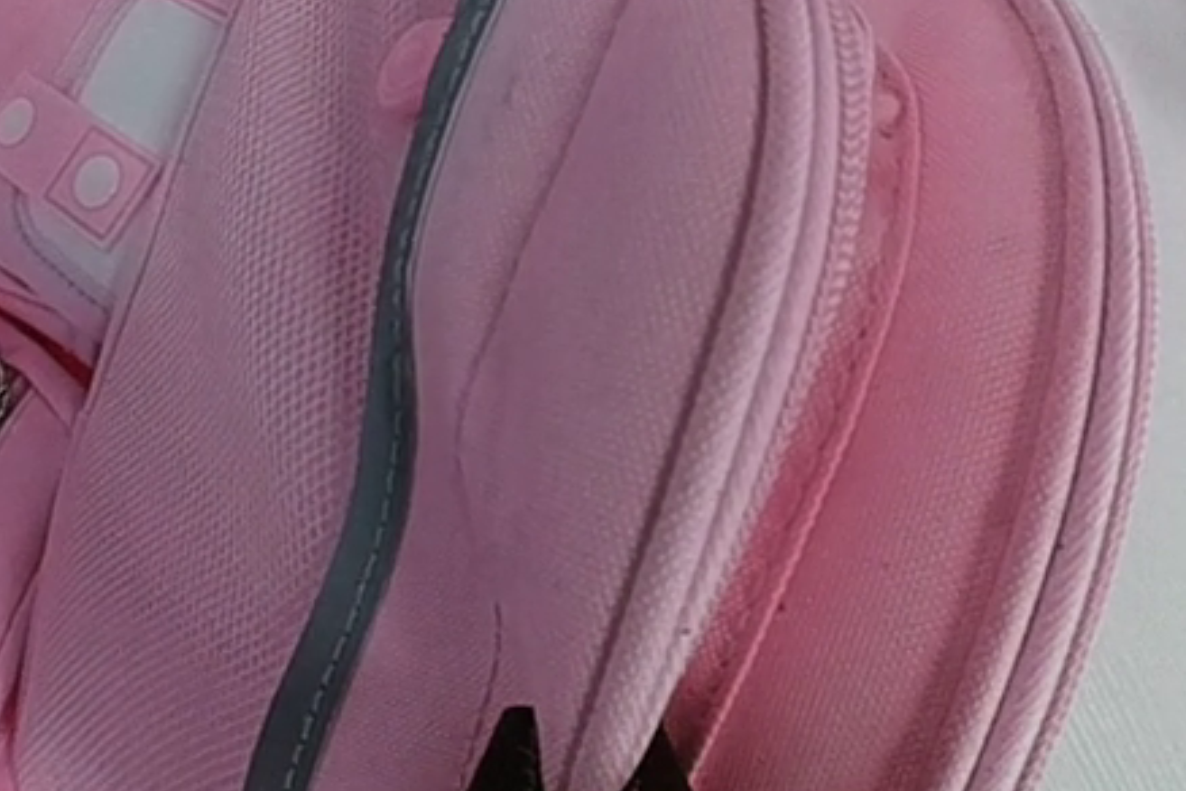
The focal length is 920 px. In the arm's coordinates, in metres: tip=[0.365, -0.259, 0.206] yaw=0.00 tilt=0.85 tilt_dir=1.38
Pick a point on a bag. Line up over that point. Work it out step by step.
Bag: pixel (754, 413)
Going straight down, the gripper lands at: (592, 734)
Error right in the picture ≈ 0.010 m
Error up in the picture ≈ 0.032 m
Picture right, in the arm's axes = (cos(yaw), sin(yaw)) = (cos(0.00), sin(0.00)) = (1.000, 0.000)
Picture up, in the arm's axes = (-sin(yaw), cos(yaw)) = (0.000, 1.000)
Move = error right * picture right + error up * picture up = 0.010 * (1.000, 0.000) + 0.032 * (0.000, 1.000) = (0.010, 0.032) m
Goal = tip + move = (0.365, -0.259) + (0.010, 0.032) = (0.375, -0.227) m
Distance to move = sqrt(0.010^2 + 0.032^2) = 0.034 m
Lined up before moving (within 0.02 m)? 0.034 >= 0.02, so no
